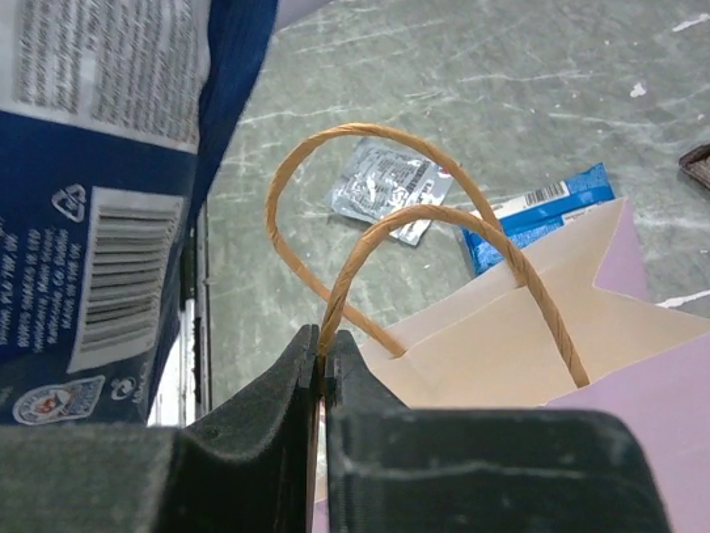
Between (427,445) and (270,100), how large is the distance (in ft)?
2.08

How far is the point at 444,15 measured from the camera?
560 mm

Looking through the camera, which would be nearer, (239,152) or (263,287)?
(263,287)

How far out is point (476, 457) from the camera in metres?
0.04

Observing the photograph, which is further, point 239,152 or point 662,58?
point 239,152

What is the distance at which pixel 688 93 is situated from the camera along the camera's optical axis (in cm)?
40.7

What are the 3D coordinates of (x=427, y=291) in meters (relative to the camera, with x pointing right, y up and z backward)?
(0.060, -0.021, -0.428)

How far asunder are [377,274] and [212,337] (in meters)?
0.18

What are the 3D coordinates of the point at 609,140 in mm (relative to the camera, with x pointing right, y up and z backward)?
(206, 101, -418)

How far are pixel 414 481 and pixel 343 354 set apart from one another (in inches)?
3.45

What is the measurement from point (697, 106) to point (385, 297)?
28.5 centimetres

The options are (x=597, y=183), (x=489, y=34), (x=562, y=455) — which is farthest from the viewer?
(x=489, y=34)

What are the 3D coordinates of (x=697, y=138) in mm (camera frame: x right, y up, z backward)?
(258, 97, -389)

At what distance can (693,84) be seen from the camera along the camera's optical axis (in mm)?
409

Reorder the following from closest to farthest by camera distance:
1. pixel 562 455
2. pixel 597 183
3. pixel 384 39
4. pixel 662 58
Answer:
pixel 562 455, pixel 597 183, pixel 662 58, pixel 384 39

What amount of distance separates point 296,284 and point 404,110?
0.21 metres

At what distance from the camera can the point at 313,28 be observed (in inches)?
25.57

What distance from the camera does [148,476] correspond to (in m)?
0.03

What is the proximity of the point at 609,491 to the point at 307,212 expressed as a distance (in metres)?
0.50

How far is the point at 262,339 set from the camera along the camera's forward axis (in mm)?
477

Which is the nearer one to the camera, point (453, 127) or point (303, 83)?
point (453, 127)

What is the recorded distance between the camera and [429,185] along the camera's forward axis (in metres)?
0.47

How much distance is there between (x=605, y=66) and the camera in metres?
0.45
